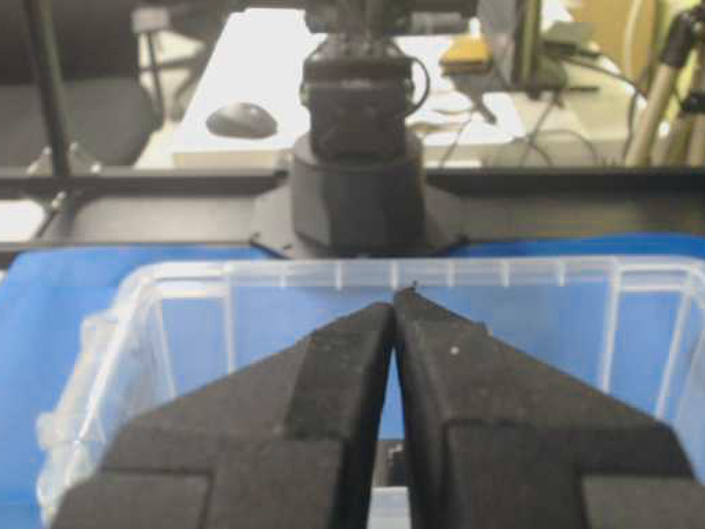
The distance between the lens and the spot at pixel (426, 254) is 0.652 metres.
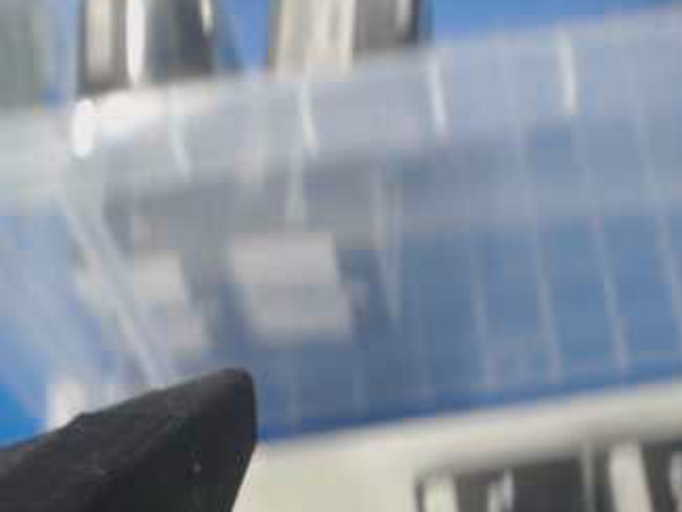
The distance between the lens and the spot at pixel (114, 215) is 0.355 metres.
